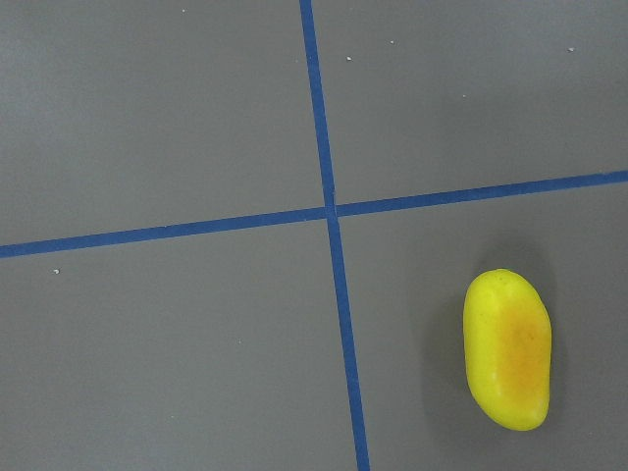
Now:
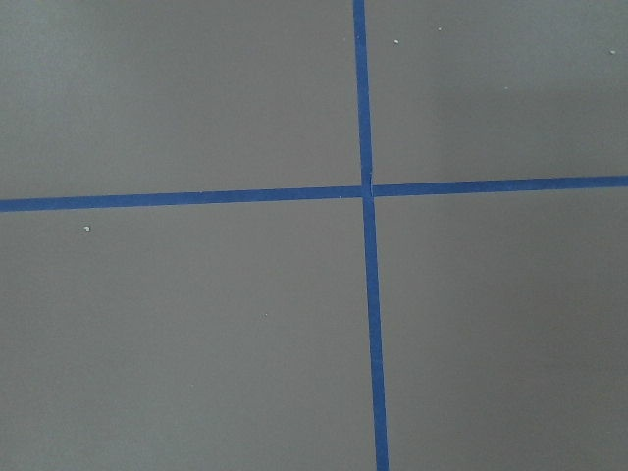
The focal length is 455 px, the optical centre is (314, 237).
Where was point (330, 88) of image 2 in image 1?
[285, 112]
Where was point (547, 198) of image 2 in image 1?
[512, 204]
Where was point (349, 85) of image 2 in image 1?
[305, 107]
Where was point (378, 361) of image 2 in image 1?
[354, 380]
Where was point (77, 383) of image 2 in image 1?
[59, 423]
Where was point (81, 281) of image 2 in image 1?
[56, 323]
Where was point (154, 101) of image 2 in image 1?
[112, 139]
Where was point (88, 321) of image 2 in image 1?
[66, 362]
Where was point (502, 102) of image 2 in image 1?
[461, 110]
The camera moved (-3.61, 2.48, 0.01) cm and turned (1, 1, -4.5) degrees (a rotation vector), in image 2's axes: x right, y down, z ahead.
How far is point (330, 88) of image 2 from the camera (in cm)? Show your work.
Same point in image 1: (285, 112)
Lens distortion: small
Without the rotation = (285, 112) rotated by (-1, -1, 4.5) degrees = (287, 118)
Shift in x = 287 - 330 = -43 px
Pixels from centre = 287 - 314 = -27 px
Depth = (focal length · move right - pixels from centre · move ahead) / shift = (455 · (-3.61) - (-27) · 0.01) / (-43) = (-1642.55 - (-0.27)) / (-43) = -1642.28 / (-43) = 38.2 cm
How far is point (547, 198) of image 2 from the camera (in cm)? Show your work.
Same point in image 1: (512, 204)
Lens distortion: small
Without the rotation = (512, 204) rotated by (-1, -1, 4.5) degrees = (504, 227)
Shift in x = 504 - 547 = -43 px
Pixels from centre = 504 - 314 = 190 px
Depth = (focal length · move right - pixels from centre · move ahead) / shift = (455 · (-3.61) - 190 · 0.01) / (-43) = (-1642.55 - 1.9) / (-43) = -1644.45 / (-43) = 38.2 cm
